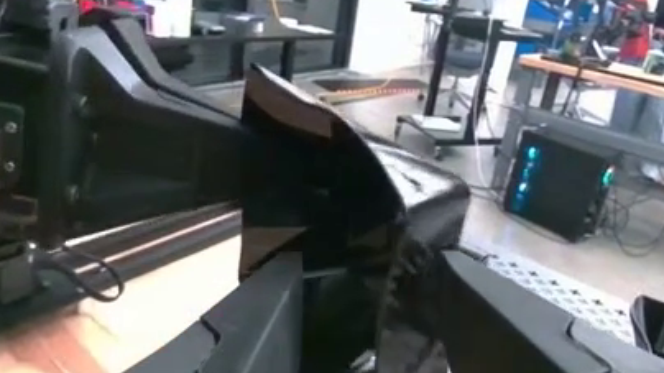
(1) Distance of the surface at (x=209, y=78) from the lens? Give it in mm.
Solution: I'd estimate 4586 mm.
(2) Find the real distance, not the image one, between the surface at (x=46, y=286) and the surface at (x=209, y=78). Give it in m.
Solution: roughly 4.269 m
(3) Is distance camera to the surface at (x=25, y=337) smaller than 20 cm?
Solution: no
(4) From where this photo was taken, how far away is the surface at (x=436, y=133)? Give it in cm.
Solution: The depth is 379.1 cm.
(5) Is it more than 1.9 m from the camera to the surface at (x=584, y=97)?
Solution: yes
